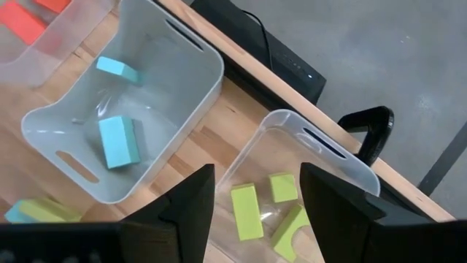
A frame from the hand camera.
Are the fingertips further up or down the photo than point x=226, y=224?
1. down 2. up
2.
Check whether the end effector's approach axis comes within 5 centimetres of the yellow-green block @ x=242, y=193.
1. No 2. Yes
1.
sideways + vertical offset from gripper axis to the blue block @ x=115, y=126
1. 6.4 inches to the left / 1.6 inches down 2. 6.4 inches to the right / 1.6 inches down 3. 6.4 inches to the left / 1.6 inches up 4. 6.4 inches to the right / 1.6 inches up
1.
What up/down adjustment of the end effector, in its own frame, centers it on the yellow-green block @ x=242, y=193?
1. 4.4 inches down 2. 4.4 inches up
1.
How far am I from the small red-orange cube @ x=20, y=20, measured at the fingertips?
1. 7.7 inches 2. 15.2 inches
2.
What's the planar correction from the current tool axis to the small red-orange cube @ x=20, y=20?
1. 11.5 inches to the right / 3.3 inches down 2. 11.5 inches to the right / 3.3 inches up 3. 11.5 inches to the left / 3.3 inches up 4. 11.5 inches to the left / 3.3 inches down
3.
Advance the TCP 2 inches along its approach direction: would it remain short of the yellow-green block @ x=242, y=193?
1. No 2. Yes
2.
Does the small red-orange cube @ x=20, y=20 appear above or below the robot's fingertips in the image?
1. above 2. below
1.
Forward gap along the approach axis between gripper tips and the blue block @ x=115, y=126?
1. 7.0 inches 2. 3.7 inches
1.
